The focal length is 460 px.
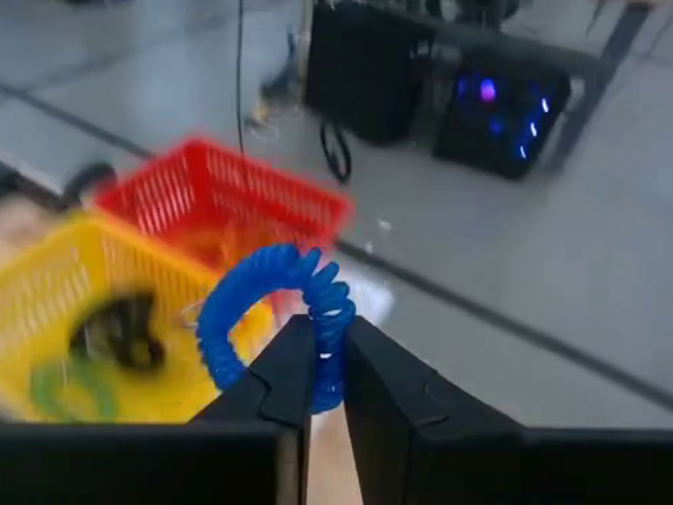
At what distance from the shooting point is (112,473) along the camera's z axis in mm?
33

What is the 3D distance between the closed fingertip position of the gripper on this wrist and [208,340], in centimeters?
4.1

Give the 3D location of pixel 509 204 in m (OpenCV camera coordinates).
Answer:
(0.792, -0.223, 2.190)

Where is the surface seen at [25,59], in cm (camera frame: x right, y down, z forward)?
(-203.6, -126.8, 277.4)

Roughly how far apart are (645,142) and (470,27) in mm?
1362

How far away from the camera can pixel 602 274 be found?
75.06 inches

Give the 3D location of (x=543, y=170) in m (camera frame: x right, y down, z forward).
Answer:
(1.054, -0.421, 2.452)

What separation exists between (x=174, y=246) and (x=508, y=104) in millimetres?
2217

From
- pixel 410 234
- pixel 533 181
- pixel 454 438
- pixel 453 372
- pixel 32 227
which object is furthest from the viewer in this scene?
pixel 533 181

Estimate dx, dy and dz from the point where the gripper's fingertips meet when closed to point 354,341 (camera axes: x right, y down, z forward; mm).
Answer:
(4, -2, -19)

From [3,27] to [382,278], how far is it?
3468 mm

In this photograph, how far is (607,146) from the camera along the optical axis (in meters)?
2.723

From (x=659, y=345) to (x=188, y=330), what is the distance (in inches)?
72.68

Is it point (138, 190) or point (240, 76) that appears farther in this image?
point (240, 76)

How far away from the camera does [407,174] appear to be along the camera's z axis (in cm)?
227.7

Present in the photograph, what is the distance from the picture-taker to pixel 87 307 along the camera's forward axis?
0.289m

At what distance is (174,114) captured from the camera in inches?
97.61

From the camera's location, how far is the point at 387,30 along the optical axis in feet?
7.026

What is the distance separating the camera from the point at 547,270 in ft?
6.156

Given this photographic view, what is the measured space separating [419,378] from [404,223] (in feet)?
6.347

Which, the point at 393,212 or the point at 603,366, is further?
the point at 393,212

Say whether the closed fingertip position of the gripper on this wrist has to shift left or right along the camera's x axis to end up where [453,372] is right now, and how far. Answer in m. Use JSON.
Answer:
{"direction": "right", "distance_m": 0.359}

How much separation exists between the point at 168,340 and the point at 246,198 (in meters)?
0.138

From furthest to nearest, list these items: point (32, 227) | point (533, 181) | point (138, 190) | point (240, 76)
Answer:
point (240, 76) → point (533, 181) → point (32, 227) → point (138, 190)

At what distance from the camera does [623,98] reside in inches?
127.70

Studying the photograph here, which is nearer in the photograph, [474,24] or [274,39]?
[474,24]

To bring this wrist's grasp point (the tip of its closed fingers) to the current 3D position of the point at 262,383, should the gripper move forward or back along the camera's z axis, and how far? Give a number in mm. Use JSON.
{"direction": "back", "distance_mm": 40}
